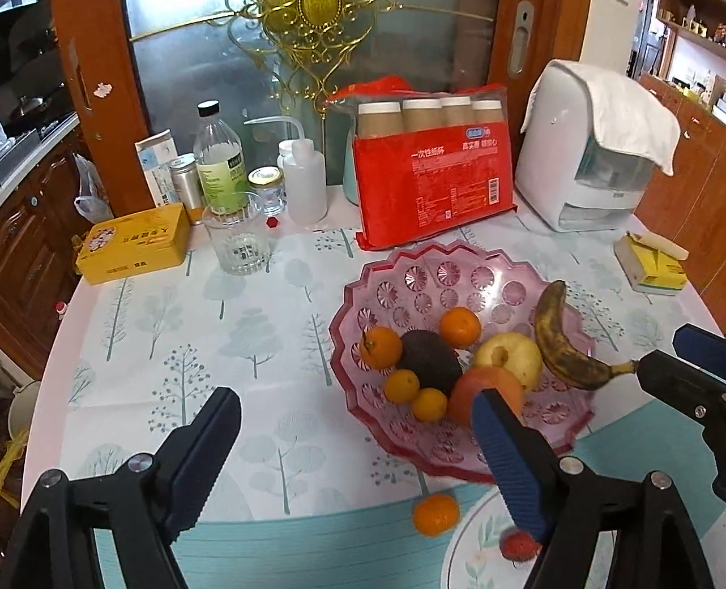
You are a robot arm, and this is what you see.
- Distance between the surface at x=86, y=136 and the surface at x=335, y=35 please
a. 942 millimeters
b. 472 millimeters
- b
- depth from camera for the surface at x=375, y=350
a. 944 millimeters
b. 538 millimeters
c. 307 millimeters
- c
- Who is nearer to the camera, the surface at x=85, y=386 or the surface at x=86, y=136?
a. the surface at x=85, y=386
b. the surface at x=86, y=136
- a
